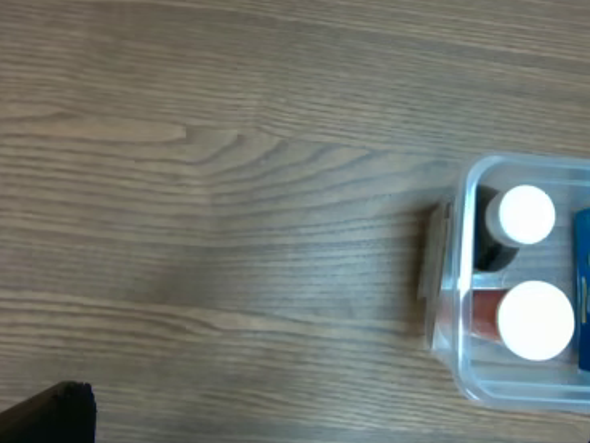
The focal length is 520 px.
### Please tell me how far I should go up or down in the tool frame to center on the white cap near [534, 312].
Shift 0.062 m down.

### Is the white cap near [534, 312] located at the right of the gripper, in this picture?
Yes

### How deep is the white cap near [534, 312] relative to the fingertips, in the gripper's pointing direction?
Looks like 0.119 m.

